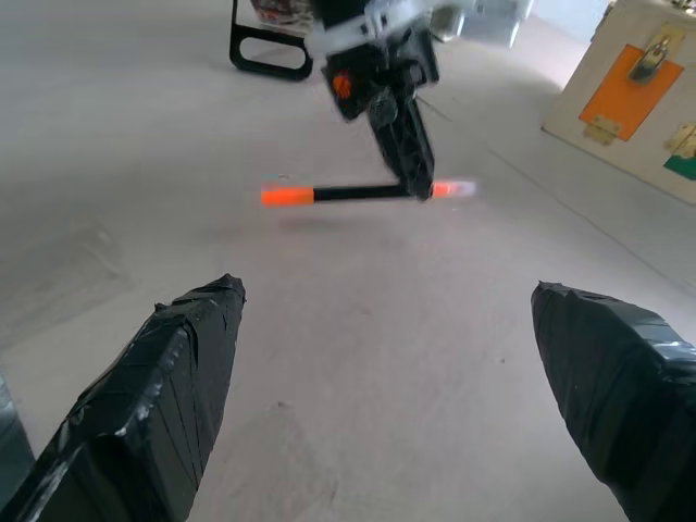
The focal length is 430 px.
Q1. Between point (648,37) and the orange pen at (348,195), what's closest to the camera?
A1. orange pen at (348,195)

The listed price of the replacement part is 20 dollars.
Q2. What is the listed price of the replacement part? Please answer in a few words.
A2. 20 dollars

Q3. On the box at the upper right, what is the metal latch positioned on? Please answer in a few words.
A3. An orange patch

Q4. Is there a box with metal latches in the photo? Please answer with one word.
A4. Yes

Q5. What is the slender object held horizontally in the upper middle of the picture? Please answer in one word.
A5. Pen

